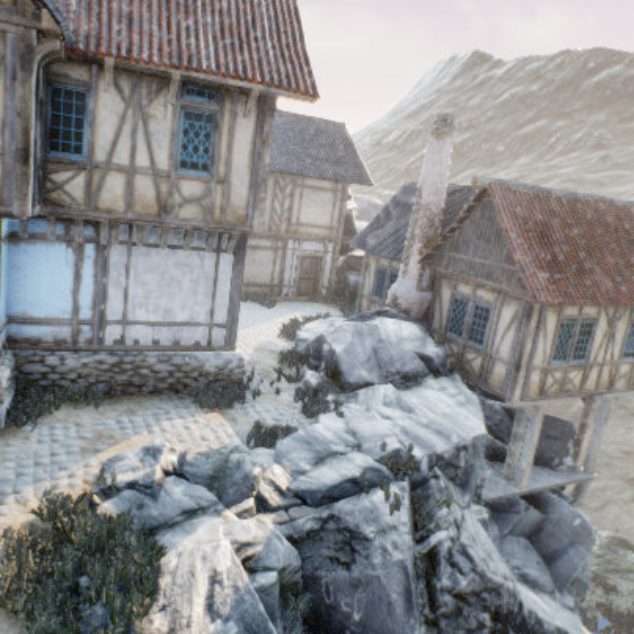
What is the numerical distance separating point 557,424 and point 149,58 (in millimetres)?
17099

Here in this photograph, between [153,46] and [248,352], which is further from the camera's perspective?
[248,352]

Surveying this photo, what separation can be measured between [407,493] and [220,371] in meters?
5.29

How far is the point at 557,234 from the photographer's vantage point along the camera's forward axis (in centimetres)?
1525

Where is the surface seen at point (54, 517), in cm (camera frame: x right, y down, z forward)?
(-368, 277, 695)

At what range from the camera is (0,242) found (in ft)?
28.7

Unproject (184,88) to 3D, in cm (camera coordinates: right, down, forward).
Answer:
(-269, -462, 972)

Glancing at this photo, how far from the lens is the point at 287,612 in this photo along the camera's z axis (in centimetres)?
682

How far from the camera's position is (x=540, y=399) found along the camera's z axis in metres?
15.0

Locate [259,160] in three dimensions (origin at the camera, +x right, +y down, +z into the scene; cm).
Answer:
(-127, -343, 1070)

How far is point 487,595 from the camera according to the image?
31.6 ft

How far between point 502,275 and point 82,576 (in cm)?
1254

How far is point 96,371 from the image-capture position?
35.9 ft

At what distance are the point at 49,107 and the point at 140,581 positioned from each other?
26.7 feet

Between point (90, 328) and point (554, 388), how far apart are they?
42.2ft

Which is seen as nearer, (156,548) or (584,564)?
(156,548)

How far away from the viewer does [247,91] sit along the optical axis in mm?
10185

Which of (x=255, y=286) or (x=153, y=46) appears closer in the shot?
(x=153, y=46)

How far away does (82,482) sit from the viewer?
8034mm

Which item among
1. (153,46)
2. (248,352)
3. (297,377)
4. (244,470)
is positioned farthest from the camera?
(248,352)

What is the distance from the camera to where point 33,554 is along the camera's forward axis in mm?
6205

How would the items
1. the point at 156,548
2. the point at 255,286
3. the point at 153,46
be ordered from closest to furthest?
the point at 156,548
the point at 153,46
the point at 255,286

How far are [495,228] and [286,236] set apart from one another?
1060cm
